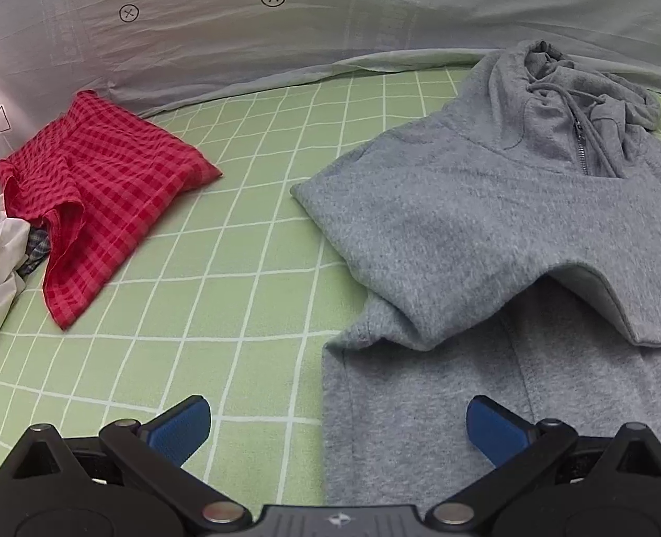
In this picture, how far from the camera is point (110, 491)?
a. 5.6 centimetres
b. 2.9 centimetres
a

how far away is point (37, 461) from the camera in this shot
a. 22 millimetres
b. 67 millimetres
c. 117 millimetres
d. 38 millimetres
b

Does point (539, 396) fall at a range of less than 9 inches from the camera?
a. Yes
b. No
a

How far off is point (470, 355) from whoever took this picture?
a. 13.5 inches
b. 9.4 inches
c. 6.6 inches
c

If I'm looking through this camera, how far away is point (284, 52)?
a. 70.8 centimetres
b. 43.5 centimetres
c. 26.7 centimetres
b

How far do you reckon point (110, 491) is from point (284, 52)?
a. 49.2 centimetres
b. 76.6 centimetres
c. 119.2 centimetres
a

